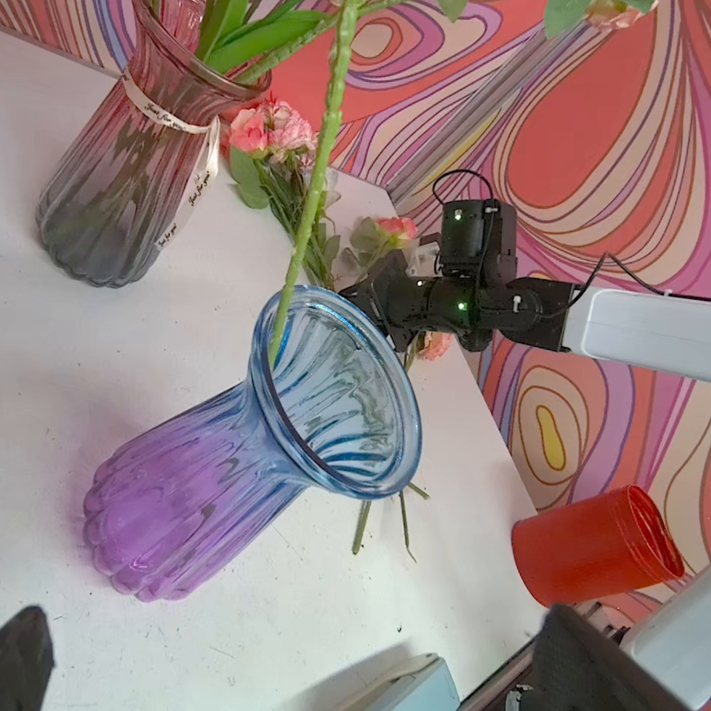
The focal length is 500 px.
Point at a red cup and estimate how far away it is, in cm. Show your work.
Location: (593, 549)
Opposite edges: (518, 570), (666, 528)
Span in the image = sqrt((666 - 518)**2 + (570 - 528)**2) = 154 px
Real span ~ 18.0 cm
Depth = focal length * real span / span in the image = 500 * 18.0 / 154 = 58.4 cm
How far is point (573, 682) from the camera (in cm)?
7.9
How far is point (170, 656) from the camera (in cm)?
33.6
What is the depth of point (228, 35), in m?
0.316
